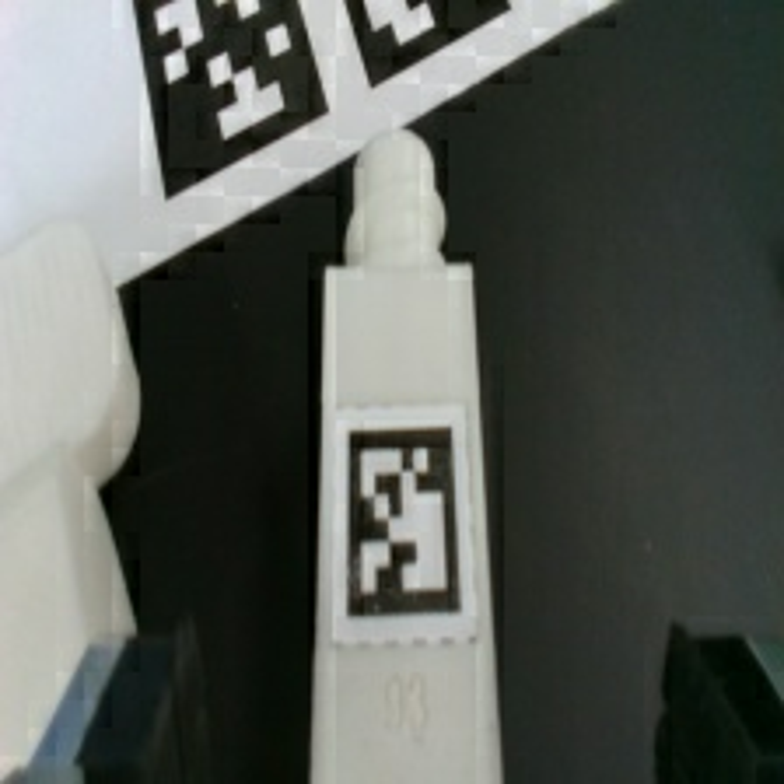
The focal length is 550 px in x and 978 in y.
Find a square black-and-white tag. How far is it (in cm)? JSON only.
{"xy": [400, 523], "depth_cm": 10.0}
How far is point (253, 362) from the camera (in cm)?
14.3
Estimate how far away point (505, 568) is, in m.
0.129
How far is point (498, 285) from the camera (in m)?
0.149
